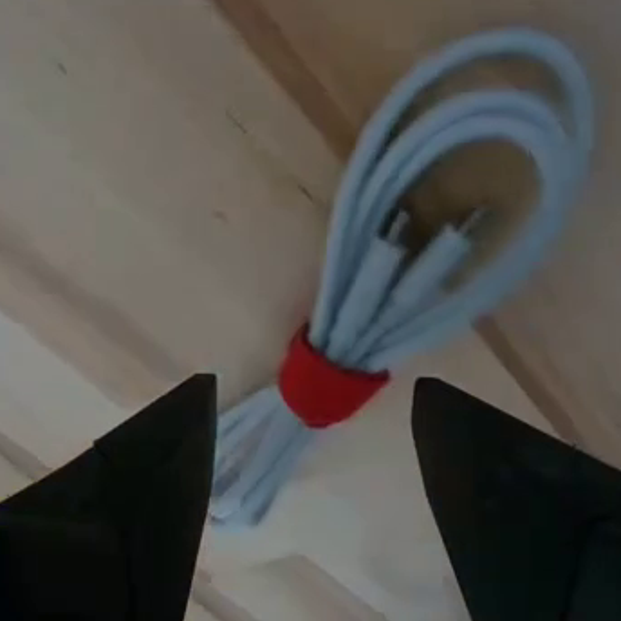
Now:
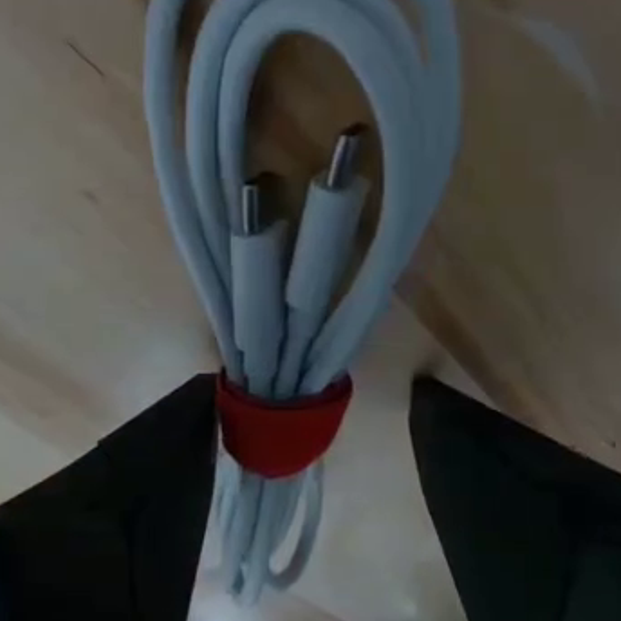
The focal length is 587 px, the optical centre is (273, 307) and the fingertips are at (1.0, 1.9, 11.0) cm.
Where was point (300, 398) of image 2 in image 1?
[357, 370]
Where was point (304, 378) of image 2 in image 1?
[368, 357]
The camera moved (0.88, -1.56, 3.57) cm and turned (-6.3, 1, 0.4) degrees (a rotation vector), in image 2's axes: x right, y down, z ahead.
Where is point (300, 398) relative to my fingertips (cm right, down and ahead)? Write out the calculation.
Same point in image 1: (357, 370)
Lens distortion: small
Without the rotation = (357, 370) rotated by (6.3, -1, -0.4) degrees = (346, 305)
Disparity in y = 305 - 398 = -93 px
Pixels from centre = 305 - 307 = -2 px
Depth = (focal length * move down - pixels from centre * move ahead) / disparity = (587 * (-1.56) - (-2) * 3.57) / (-93) = (-915.72 - (-7.14)) / (-93) = -908.58 / (-93) = 9.8 cm
Right of the camera = (x - centre x) * depth / focal length = (300 - 273) * 9.8 / 587 = 0.5 cm
Down from the camera = (y - centre y) * depth / focal length = (398 - 307) * 9.8 / 587 = 1.5 cm
Offset = (right, down, depth) - fingertips = (0.5, 1.5, 9.8) - (1.0, 1.9, 11.0) = (-0.5, -0.4, -1.2) cm
Between the fingers? yes
